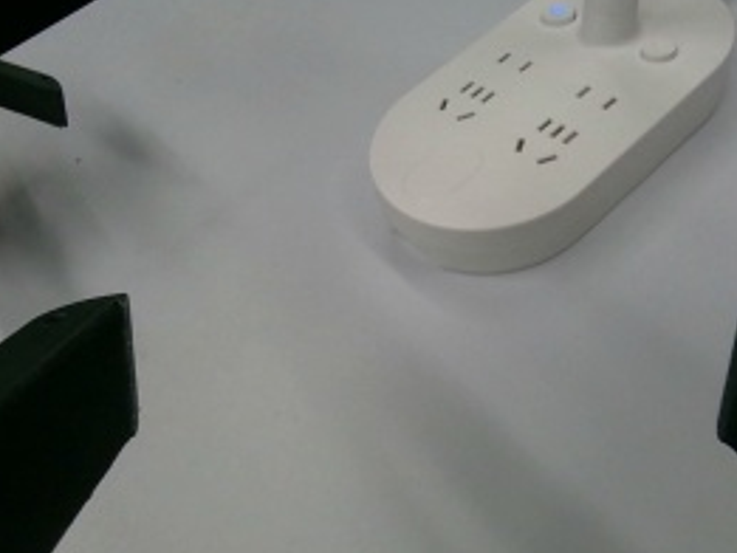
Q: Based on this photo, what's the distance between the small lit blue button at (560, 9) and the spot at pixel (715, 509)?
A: 0.218 meters
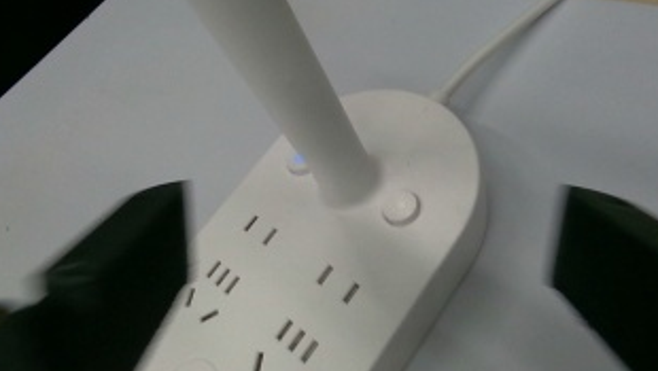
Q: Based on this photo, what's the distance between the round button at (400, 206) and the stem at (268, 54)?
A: 0.078 meters
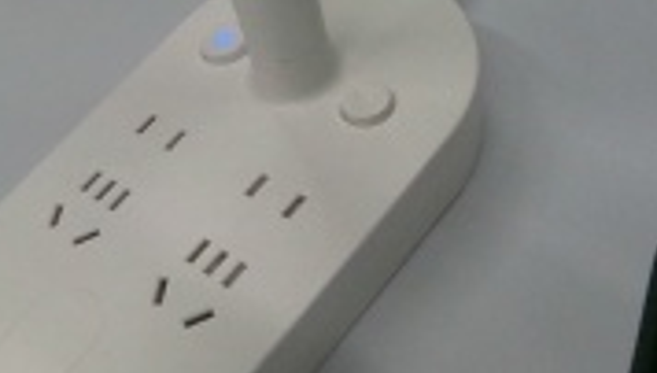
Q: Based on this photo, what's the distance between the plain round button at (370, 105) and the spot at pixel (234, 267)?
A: 0.058 meters
